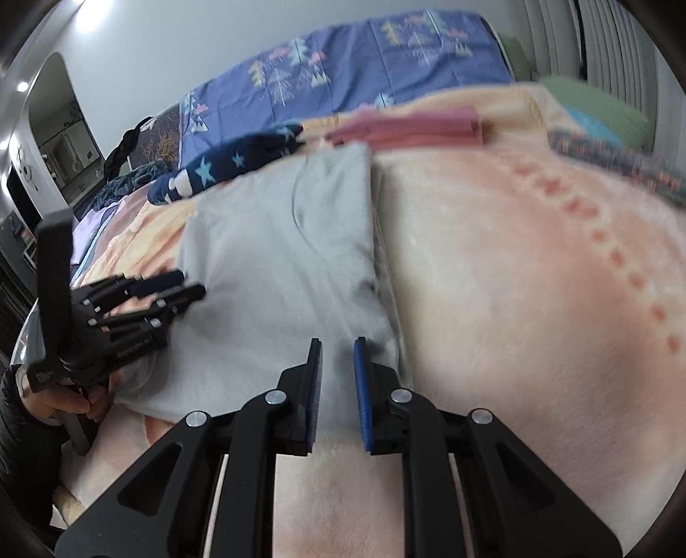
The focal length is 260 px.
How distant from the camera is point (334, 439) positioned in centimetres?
10.1

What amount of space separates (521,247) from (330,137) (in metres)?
0.273

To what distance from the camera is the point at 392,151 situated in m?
0.281

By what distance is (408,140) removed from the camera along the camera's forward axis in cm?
27.2

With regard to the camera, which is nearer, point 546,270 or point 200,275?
point 546,270

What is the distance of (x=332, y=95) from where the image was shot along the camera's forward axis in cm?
82.2

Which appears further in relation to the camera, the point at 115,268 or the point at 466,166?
the point at 115,268

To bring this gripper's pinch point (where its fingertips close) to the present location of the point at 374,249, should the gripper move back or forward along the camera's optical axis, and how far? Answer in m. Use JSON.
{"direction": "forward", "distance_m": 0.034}

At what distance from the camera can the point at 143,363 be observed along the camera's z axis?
0.487 ft

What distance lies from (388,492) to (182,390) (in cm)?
13.3

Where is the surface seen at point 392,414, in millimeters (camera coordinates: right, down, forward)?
(16, 42, 72)

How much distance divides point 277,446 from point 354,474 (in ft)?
0.160

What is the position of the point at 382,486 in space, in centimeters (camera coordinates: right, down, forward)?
(1.7, 8.6, 8.2)

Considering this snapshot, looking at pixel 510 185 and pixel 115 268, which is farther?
pixel 115 268

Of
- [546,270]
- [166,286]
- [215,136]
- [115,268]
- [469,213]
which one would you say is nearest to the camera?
[546,270]

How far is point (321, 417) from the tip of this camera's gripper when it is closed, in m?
0.036

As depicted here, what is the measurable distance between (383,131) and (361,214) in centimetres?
17.2

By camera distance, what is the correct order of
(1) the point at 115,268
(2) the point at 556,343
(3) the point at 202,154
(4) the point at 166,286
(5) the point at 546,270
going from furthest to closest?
(3) the point at 202,154 → (1) the point at 115,268 → (4) the point at 166,286 → (5) the point at 546,270 → (2) the point at 556,343

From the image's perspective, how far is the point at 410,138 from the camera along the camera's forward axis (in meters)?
0.271

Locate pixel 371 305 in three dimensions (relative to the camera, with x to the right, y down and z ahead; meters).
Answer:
(0.016, 0.014, 0.133)

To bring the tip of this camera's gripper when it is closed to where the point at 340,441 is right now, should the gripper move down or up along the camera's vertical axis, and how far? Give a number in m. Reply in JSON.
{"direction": "down", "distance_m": 0.036}

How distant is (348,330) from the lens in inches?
5.13

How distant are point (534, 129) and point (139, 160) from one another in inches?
66.83

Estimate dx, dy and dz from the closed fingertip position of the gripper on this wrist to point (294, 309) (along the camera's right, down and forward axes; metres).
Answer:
(-0.028, -0.018, 0.023)

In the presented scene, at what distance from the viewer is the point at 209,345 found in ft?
0.497

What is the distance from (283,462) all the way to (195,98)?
4.579 feet

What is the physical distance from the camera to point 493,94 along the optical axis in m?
0.405
